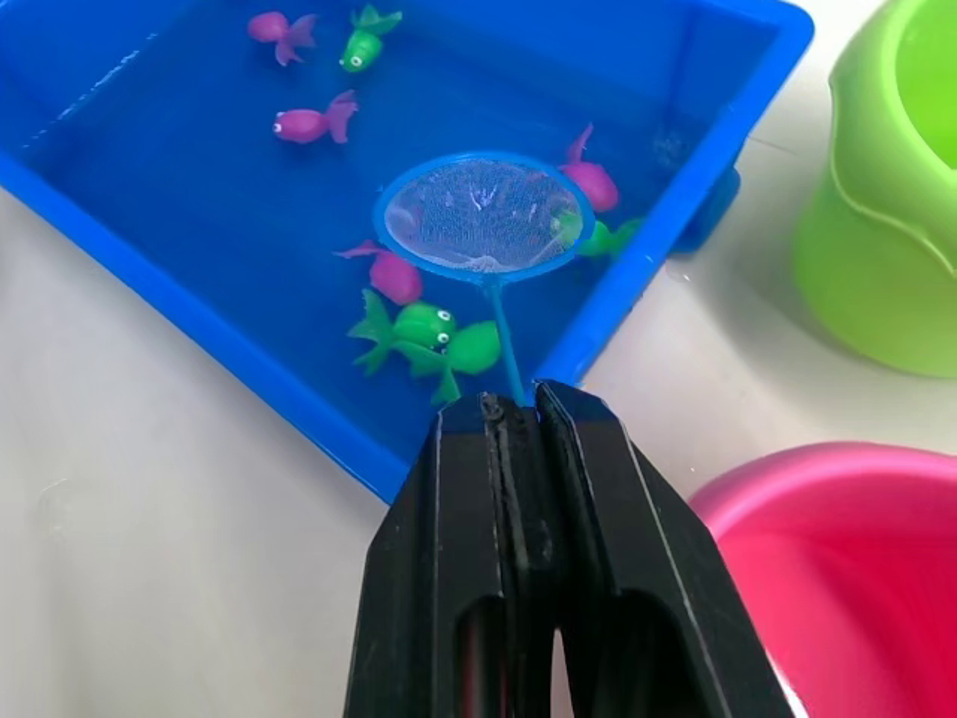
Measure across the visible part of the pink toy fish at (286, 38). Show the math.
Real size ≈ 3.3 cm
Edge pixels: (251, 35), (315, 42)
Apparent size = √((315 - 251)² + (42 - 35)²) = 64 px
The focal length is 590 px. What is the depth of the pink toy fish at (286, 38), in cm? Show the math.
Depth = focal length × real size / apparent size = 590 × 3.3 / 64 = 30.4 cm
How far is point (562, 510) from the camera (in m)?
0.066
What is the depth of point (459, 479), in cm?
6.4
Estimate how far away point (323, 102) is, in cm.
27.5
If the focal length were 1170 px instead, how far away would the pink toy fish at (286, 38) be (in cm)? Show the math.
Depth = focal length × real size / apparent size = 1170 × 3.3 / 64 = 60.3 cm
